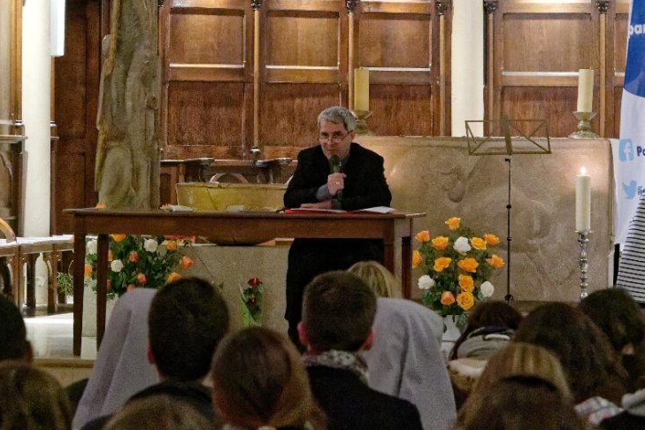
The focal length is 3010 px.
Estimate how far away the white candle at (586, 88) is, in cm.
2264.3
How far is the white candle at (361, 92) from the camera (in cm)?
2271.3
